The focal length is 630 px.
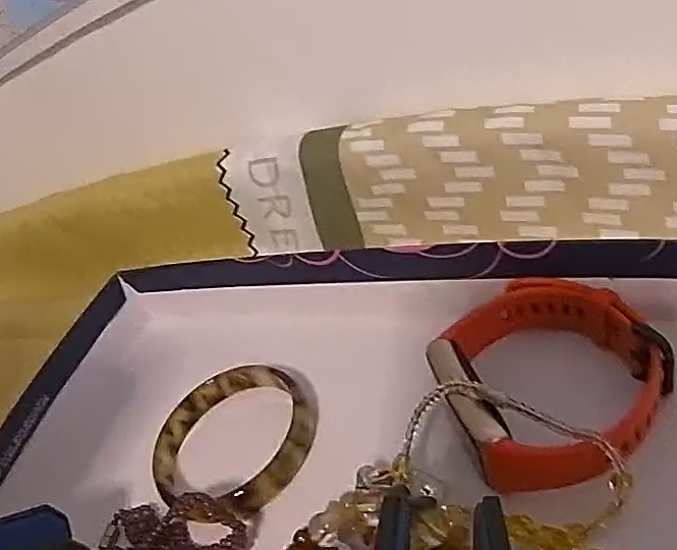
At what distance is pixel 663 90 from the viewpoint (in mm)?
217

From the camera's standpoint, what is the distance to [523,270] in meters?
0.190

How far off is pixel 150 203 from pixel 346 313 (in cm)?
18.1

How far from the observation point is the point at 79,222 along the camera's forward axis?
1.318 feet

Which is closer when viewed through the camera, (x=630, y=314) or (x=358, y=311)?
(x=630, y=314)

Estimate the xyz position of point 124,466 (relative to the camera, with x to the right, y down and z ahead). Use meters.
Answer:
(-0.085, 0.071, 0.226)

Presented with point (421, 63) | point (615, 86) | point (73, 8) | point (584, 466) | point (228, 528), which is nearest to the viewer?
point (584, 466)

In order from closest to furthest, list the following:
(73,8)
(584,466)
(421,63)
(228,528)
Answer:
(584,466) < (228,528) < (421,63) < (73,8)

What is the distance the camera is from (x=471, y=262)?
0.650 feet

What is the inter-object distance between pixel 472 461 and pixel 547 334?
51 mm

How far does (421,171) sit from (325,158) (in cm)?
4.8

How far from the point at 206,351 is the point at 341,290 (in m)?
0.065

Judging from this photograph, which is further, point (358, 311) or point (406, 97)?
point (406, 97)

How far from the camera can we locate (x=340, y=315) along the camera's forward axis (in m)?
0.232

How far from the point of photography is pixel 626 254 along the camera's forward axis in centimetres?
17.0

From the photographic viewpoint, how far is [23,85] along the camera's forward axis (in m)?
0.378

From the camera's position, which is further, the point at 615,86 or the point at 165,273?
the point at 165,273

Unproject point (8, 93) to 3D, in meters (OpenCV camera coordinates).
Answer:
(-0.238, -0.135, 0.391)

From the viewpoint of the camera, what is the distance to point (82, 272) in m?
0.416

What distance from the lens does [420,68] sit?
263mm

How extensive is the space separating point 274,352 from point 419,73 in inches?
5.29

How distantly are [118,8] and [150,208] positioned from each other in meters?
0.119

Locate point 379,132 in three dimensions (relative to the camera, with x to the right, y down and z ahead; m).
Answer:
(0.017, -0.063, 0.271)
